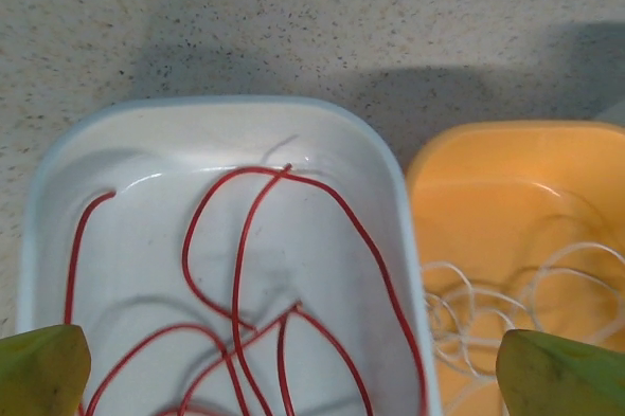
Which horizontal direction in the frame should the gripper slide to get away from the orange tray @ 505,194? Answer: left
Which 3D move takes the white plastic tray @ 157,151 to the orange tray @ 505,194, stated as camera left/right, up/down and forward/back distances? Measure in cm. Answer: right by 21.2 cm; down by 2.2 cm; forward by 5.1 cm
